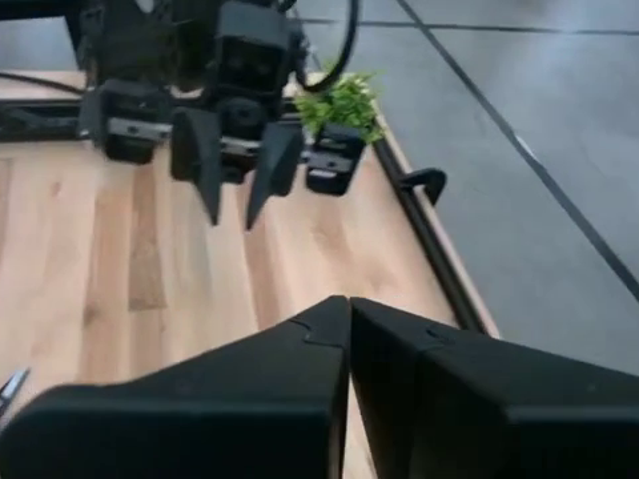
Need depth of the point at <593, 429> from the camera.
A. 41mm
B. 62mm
A
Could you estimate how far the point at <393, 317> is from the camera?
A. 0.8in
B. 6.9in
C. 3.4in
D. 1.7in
C
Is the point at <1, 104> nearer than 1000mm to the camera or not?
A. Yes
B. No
A
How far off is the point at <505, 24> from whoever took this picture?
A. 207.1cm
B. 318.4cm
B
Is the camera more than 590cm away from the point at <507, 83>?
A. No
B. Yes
A
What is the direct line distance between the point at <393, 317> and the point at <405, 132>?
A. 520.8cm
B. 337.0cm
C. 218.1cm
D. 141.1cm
C
